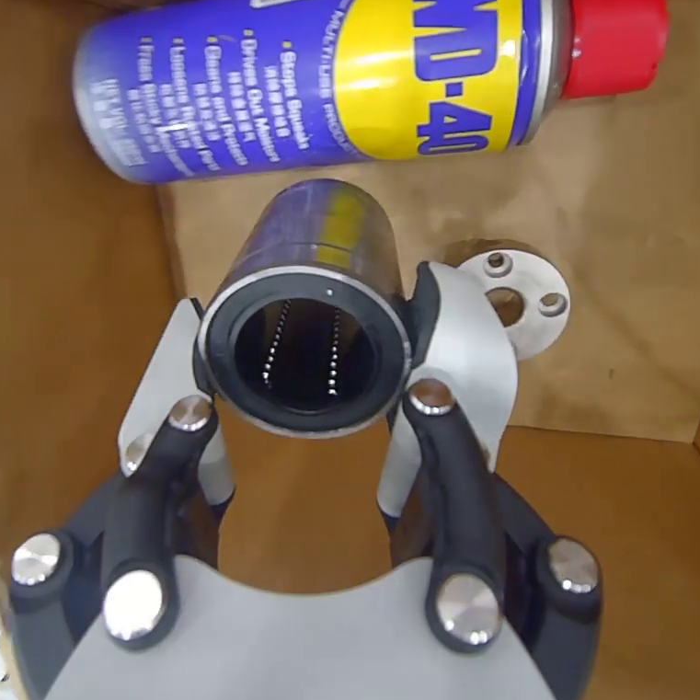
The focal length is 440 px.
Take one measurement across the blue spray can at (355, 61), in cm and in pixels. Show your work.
Real size ≈ 19.5 cm
Endpoints: (73, 90), (665, 30)
Size in the image = sqrt((665 - 73)^2 + (90 - 30)^2) = 595 px
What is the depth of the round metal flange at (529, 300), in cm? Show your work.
Real size ≈ 4.9 cm
Endpoints: (496, 249), (555, 340)
Size in the image = sqrt((555 - 496)^2 + (340 - 249)^2) = 108 px
Depth = focal length * real size / size in the image = 440 * 4.9 / 108 = 20.0 cm
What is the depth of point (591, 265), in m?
0.196
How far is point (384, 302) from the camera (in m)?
0.096
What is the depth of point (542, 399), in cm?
23.1
